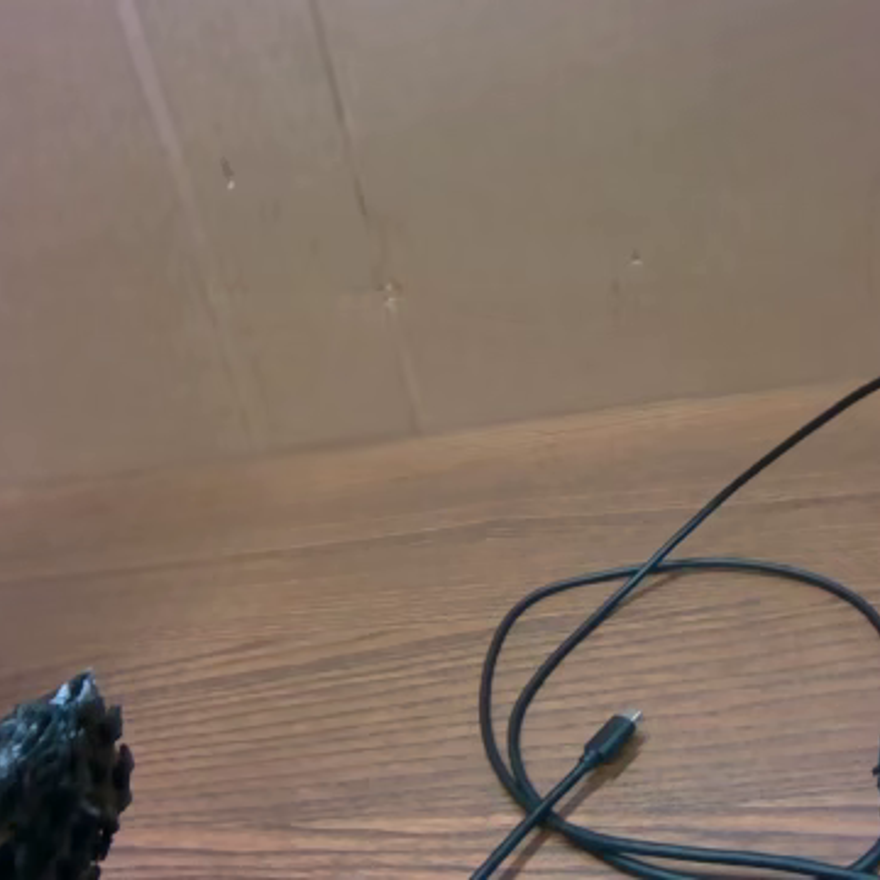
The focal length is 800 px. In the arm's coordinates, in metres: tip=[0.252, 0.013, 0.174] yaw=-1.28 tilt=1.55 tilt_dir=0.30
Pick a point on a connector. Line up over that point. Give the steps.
Connector: pixel (609, 732)
Where the gripper would land: below the image
Error right in the image: about 0.004 m
Error up in the image: about 0.166 m
Image right, in the arm's axes = (cos(yaw), sin(yaw)) = (cos(-1.28), sin(-1.28)) = (0.287, -0.958)
Image up, in the arm's axes = (-sin(yaw), cos(yaw)) = (0.958, 0.287)
Move = error right * image right + error up * image up = 0.004 * (0.287, -0.958) + 0.166 * (0.958, 0.287) = (0.160, 0.044) m
Goal = tip + move = (0.252, 0.013) + (0.160, 0.044) = (0.412, 0.057) m
Length of the move = sqrt(0.160^2 + 0.044^2) = 0.166 m
Already lined up (within 0.02 m)? 0.166 >= 0.02, so no
